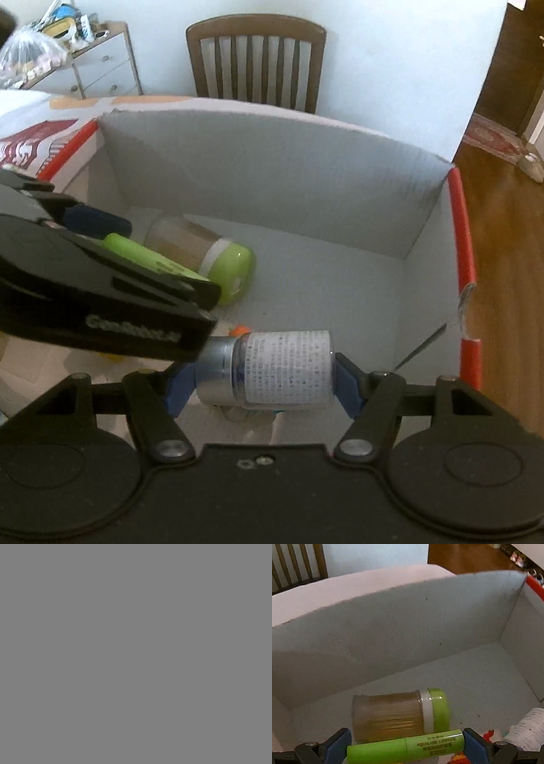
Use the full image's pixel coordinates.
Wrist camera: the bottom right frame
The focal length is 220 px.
* **distance from the open cardboard box near <379, 636> to the green lipstick tube near <405, 748>:** 9.9 centimetres
* **Euclidean distance the green lid near <440, 711> to the point at <295, 719>:** 15.0 centimetres
* **distance from camera to the green lipstick tube near <405, 748>:** 12.7 centimetres
* **depth to the open cardboard box near <379, 636>:** 19.0 centimetres
* **distance from the point at <326, 584> to the point at <308, 688>:** 21.9 centimetres
* **true distance the point at <324, 550> to the point at <282, 617>:** 75.7 centimetres
